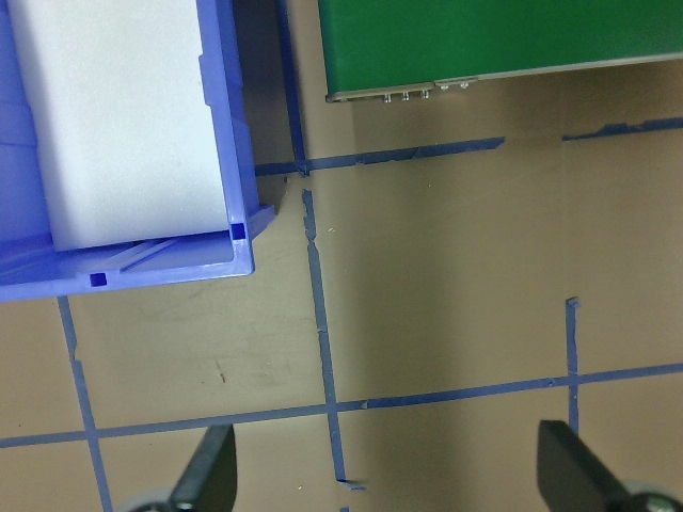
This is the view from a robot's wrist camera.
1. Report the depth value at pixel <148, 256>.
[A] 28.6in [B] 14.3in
B
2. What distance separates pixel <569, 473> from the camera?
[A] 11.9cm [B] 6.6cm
A
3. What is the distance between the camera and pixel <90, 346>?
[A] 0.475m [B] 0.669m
A
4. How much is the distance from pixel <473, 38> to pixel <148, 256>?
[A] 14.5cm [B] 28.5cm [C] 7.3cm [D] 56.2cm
B
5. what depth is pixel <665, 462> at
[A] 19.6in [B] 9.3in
A
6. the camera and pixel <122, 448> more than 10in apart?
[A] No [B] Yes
B
